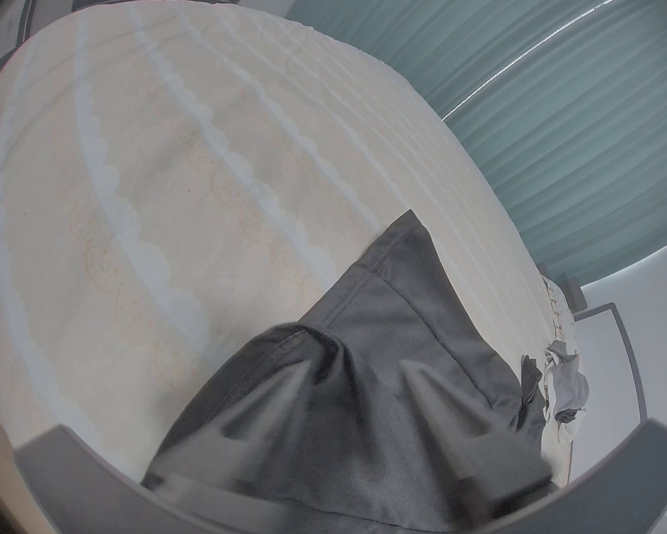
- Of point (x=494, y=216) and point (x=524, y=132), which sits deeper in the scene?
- point (x=524, y=132)
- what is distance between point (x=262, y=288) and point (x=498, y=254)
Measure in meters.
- about 0.536 meters
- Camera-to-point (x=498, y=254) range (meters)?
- about 0.424 meters
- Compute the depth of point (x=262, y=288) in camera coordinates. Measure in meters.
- about 0.112 meters
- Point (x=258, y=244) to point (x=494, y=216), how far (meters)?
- about 0.759 meters
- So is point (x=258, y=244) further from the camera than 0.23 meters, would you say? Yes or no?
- no
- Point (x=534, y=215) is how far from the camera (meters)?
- about 1.052 meters
